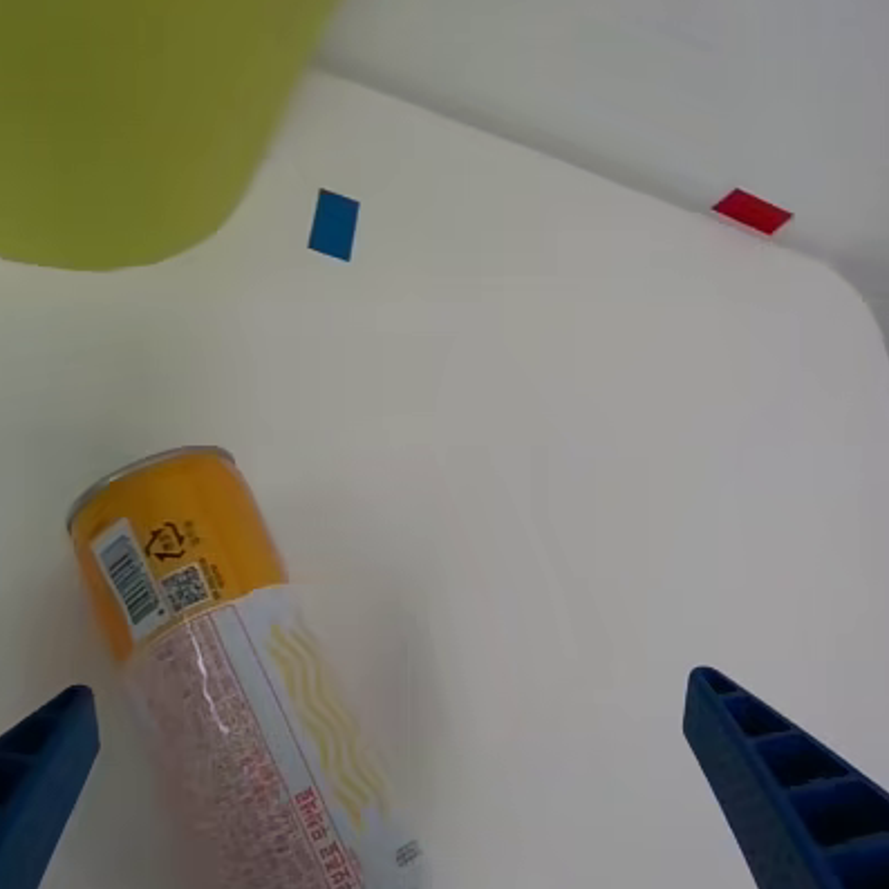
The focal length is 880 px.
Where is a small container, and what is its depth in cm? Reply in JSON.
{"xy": [296, 836], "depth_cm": 20.5}
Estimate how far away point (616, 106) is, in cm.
45.3
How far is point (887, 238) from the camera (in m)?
0.519
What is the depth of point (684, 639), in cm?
34.4
